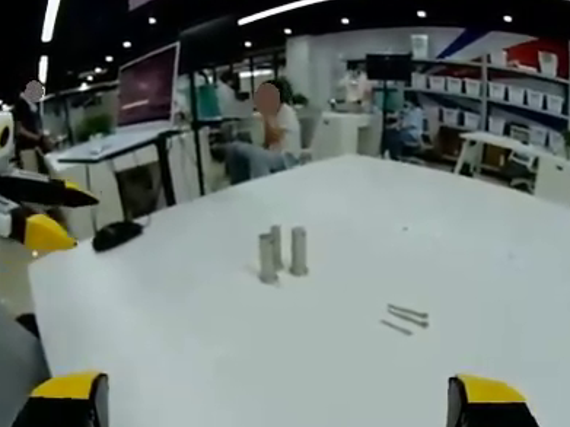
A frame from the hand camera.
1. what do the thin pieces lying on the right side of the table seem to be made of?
metal, by the look of it
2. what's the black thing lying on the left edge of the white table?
looks like a computer mouse
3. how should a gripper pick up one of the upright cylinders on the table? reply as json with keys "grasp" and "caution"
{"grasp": "close the jaws around the sides of one cylinder and lift straight up", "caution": "they stand close together, so avoid knocking over the others"}
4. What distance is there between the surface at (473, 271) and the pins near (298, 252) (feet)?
That's roughly 0.9 feet.
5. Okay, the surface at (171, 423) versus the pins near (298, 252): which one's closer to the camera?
Closer: the surface at (171, 423)
